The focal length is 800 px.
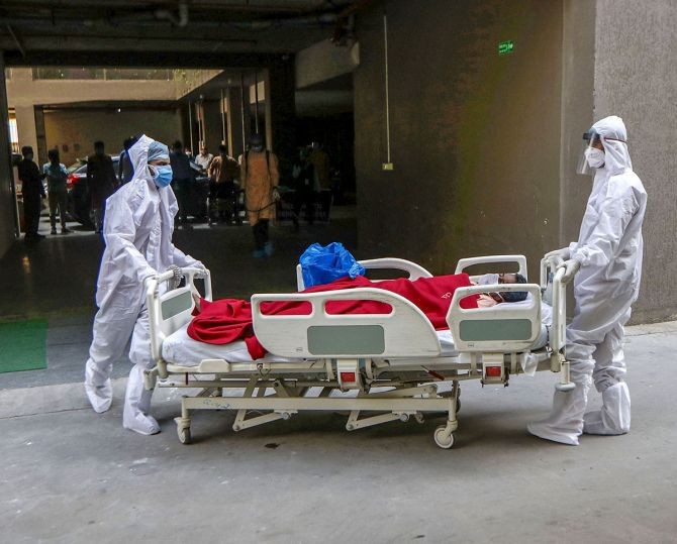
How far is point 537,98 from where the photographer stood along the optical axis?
712 cm

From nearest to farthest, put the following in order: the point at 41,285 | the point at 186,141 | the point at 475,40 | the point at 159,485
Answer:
the point at 159,485
the point at 475,40
the point at 41,285
the point at 186,141

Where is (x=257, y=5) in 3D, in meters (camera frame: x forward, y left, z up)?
(10.41, 1.05, 3.46)

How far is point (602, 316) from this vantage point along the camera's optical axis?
4469mm

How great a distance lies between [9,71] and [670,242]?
23.5 metres

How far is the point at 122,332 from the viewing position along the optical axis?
5184mm

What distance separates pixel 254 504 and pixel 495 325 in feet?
4.80

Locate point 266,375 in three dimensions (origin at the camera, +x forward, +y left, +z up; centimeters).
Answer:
(440, 40, -57)

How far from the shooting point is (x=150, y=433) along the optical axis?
16.0 feet

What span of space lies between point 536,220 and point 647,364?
70.6 inches

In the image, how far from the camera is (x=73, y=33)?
12.8 metres

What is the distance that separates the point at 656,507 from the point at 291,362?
189cm

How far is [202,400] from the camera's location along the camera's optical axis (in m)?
4.59

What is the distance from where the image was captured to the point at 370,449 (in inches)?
176

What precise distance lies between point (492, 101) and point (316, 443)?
449 cm

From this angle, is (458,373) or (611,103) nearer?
(458,373)

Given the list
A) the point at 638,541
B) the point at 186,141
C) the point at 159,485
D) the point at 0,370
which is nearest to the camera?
the point at 638,541

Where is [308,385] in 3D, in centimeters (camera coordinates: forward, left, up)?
(457, 17, -64)

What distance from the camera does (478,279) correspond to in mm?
4906

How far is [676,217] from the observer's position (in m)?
7.04

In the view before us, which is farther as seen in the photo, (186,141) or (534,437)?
(186,141)

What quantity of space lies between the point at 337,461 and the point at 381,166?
6.64m

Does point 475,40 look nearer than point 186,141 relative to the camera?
Yes
